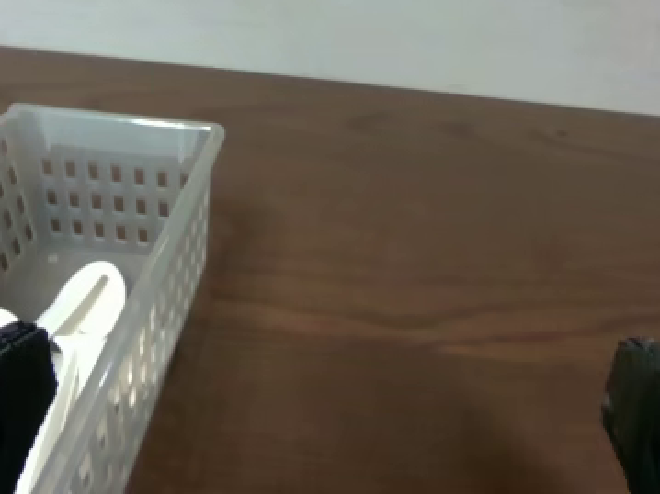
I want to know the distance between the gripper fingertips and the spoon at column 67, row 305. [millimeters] 261 millimetres from the fingertips.
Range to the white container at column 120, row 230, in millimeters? Roughly 368 millimetres.
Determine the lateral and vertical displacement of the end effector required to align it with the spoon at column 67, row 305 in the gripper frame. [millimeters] The alignment correction needed for the spoon at column 67, row 305 in gripper coordinates is 138 millimetres left and 129 millimetres down.
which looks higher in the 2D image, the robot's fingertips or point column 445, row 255 Point column 445, row 255 is higher in the 2D image.
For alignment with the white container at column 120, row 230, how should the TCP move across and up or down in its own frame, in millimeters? Move the gripper 129 millimetres left and 121 millimetres down.
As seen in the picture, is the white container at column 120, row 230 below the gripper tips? No.
